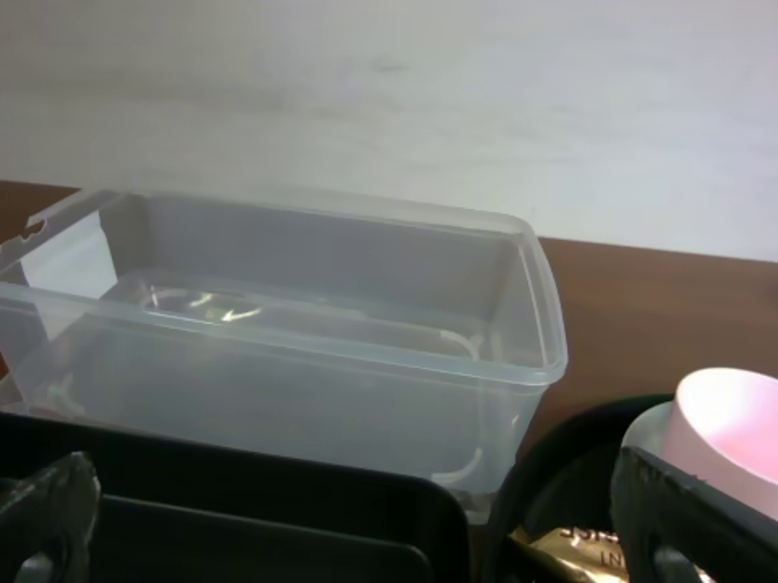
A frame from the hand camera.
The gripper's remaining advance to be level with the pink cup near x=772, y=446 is 0.132 m.
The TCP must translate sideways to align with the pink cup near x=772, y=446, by 0.209 m to the right.
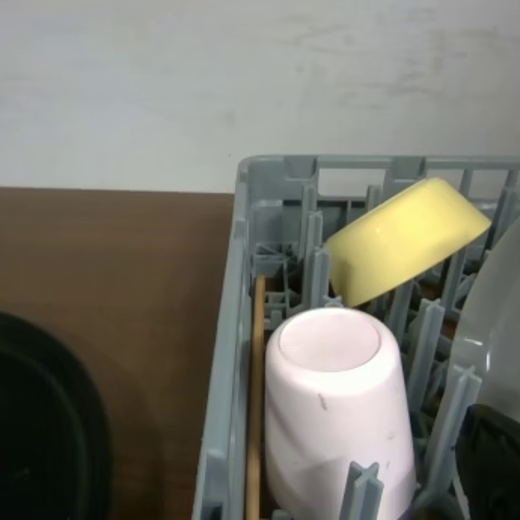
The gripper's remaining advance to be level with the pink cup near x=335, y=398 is 0.084 m.
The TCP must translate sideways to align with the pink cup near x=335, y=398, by 0.046 m to the right.
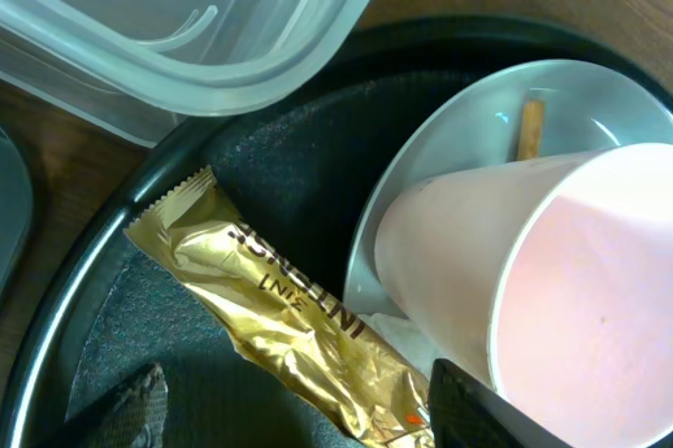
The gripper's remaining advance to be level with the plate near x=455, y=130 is 0.100 m.
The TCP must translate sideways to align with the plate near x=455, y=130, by 0.063 m to the right.
